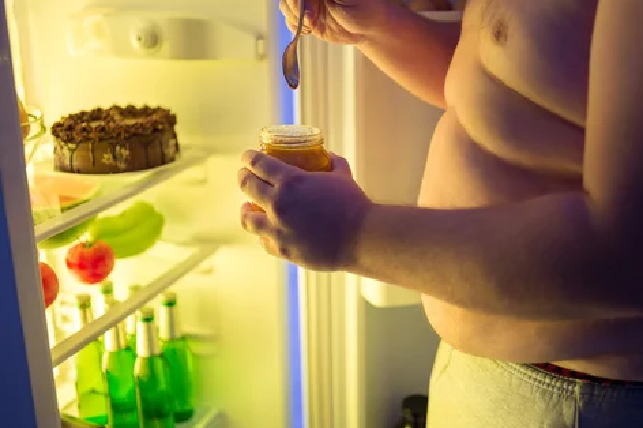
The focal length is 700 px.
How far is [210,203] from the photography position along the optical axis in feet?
4.31

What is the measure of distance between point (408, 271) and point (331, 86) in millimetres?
680

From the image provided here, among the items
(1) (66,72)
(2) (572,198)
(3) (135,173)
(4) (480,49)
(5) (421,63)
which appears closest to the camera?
(2) (572,198)

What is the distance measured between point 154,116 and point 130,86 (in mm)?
188

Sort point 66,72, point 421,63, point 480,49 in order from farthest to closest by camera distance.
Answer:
point 66,72
point 421,63
point 480,49

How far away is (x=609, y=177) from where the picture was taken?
52 cm

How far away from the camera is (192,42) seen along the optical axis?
3.92ft

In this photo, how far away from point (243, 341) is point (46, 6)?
732 mm

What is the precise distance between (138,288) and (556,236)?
97cm

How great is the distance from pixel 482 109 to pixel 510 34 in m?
0.08

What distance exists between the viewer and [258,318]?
4.44 feet

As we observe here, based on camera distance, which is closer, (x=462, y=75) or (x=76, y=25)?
(x=462, y=75)

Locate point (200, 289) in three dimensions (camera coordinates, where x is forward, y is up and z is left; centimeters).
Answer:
(139, -15, 24)

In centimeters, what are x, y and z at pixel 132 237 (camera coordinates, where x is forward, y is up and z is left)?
(129, -4, 34)

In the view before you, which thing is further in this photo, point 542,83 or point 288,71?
point 288,71

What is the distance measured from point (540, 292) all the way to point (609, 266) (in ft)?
0.19

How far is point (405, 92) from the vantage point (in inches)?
48.4

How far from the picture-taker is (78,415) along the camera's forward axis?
1.39 m

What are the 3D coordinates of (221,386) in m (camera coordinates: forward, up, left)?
(1.44, -0.35, 0.20)

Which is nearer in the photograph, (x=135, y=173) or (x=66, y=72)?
(x=135, y=173)

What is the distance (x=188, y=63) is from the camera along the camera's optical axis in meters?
1.25

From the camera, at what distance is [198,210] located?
4.36 feet

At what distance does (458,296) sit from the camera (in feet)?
1.98
